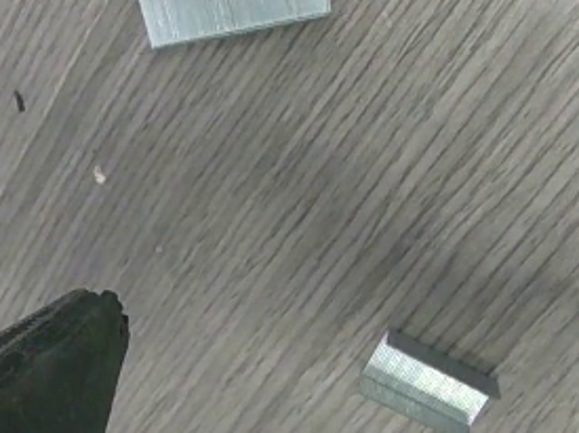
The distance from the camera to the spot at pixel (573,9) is 140 millimeters.
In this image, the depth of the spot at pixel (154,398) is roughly 180 millimeters.
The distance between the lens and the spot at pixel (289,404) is 175 millimeters.
